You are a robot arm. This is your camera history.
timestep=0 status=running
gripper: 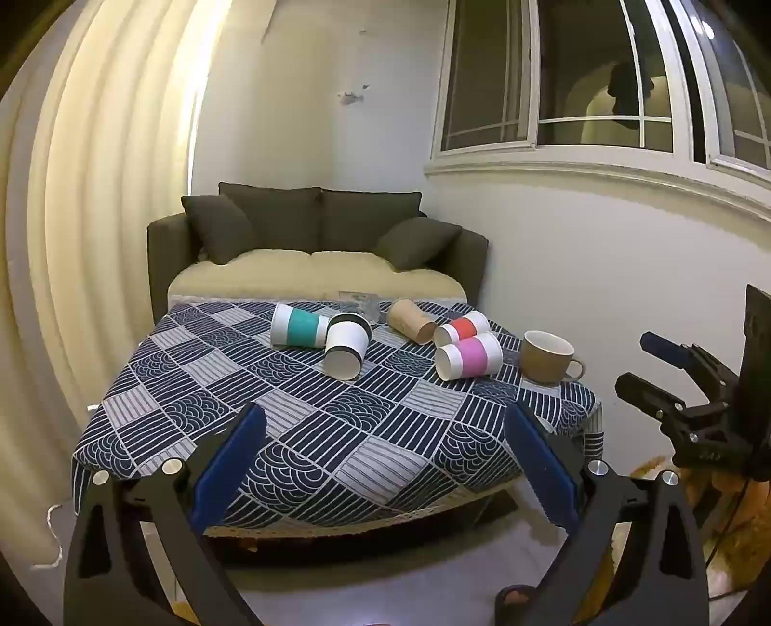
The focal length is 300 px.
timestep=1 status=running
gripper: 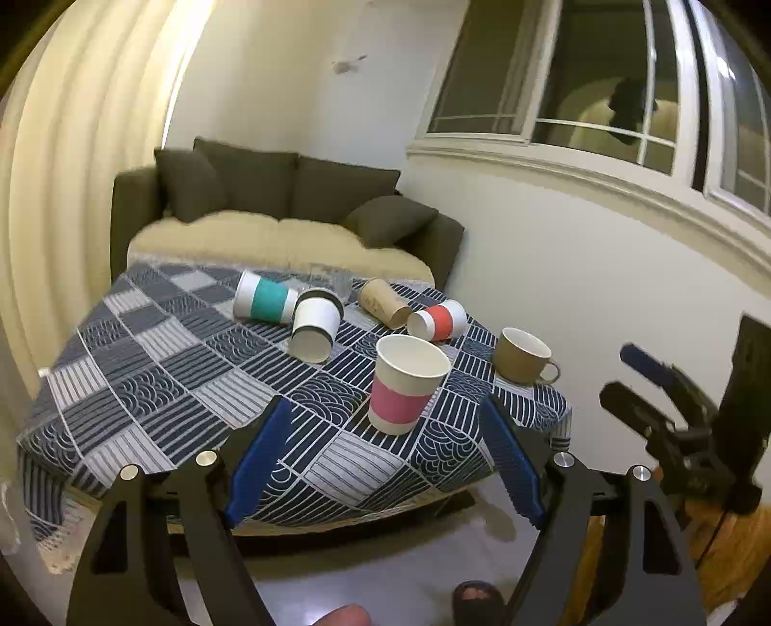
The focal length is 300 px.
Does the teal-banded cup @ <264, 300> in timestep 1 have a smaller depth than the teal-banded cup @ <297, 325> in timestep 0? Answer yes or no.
yes
